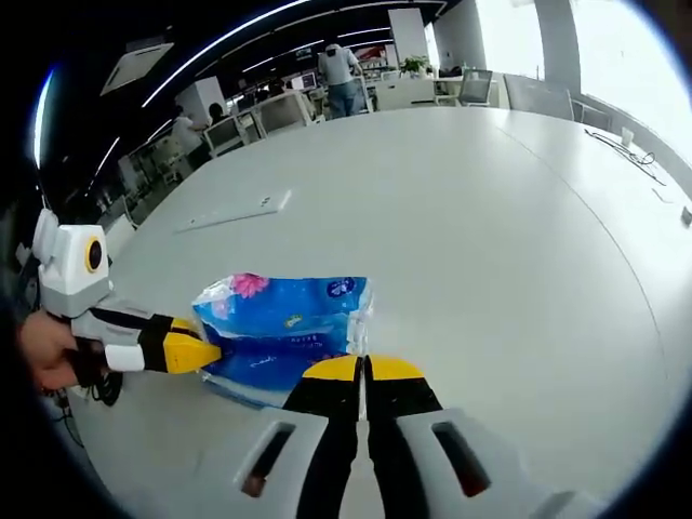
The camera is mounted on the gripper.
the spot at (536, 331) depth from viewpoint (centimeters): 12.1
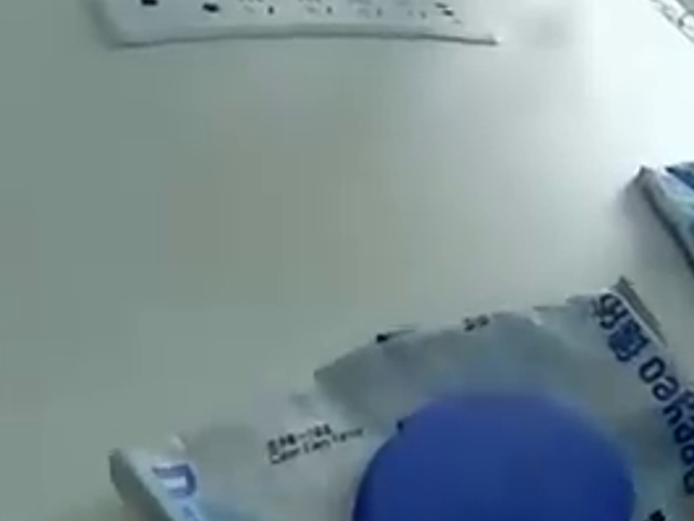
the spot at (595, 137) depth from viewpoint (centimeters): 38.1
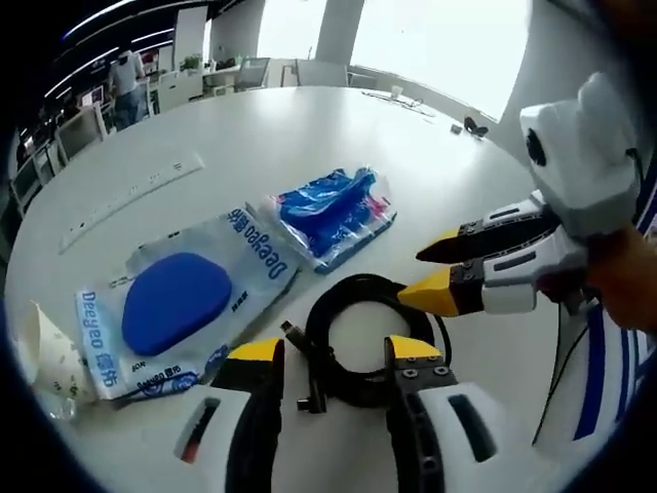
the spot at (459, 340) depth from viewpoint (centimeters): 16.1
